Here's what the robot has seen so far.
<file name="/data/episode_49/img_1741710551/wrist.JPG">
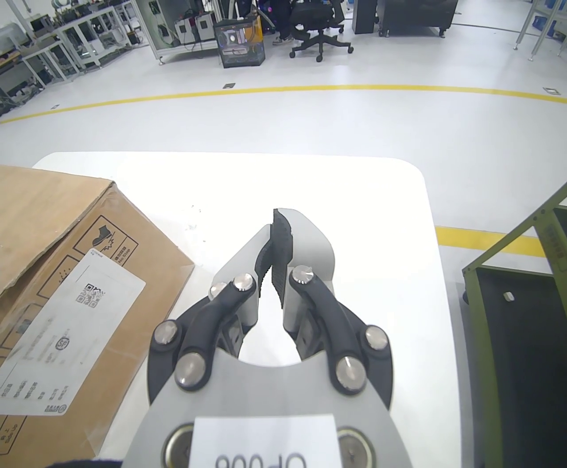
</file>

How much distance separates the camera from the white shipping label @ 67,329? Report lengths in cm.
16.3 centimeters
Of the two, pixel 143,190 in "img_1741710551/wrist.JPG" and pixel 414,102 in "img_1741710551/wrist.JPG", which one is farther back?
pixel 414,102 in "img_1741710551/wrist.JPG"
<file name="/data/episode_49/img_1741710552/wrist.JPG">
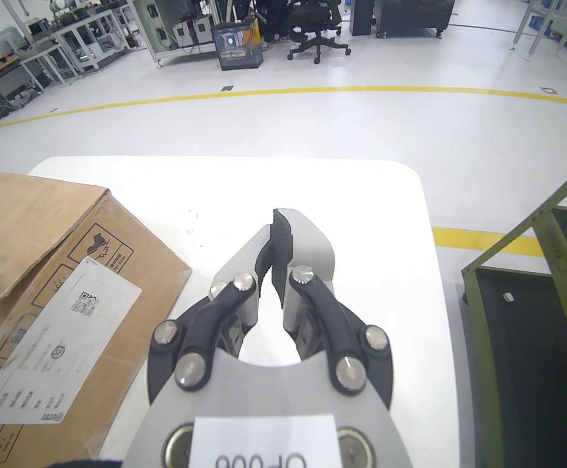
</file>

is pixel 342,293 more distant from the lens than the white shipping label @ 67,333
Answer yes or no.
yes
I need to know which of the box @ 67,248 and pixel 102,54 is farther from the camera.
pixel 102,54
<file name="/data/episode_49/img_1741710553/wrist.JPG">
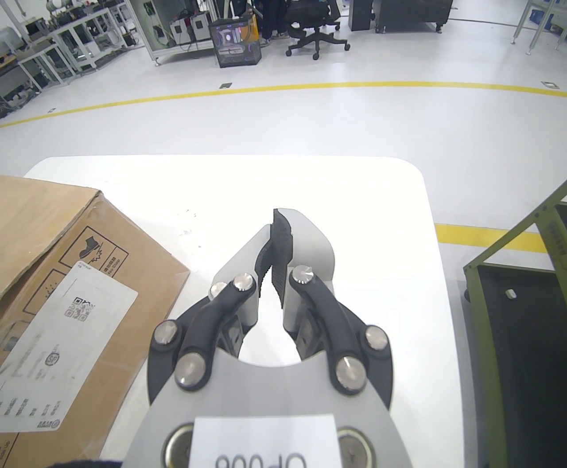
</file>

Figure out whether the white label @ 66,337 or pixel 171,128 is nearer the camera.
the white label @ 66,337
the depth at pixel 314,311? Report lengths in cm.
7.8 centimeters
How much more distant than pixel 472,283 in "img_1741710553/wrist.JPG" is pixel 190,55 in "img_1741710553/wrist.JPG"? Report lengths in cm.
224.2 centimeters
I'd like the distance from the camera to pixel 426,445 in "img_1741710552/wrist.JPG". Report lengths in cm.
16.5 centimeters
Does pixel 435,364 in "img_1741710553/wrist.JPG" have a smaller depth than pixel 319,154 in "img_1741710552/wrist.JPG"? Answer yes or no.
yes
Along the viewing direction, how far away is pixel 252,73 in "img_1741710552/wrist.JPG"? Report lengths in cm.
225.7 centimeters
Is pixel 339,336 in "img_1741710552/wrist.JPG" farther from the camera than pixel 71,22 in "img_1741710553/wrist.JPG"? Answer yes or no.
no
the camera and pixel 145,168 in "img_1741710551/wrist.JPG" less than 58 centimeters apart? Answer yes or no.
yes
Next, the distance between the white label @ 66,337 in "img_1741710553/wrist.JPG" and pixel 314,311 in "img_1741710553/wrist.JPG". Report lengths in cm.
21.0 centimeters
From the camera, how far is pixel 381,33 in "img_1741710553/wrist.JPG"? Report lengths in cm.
237.6 centimeters
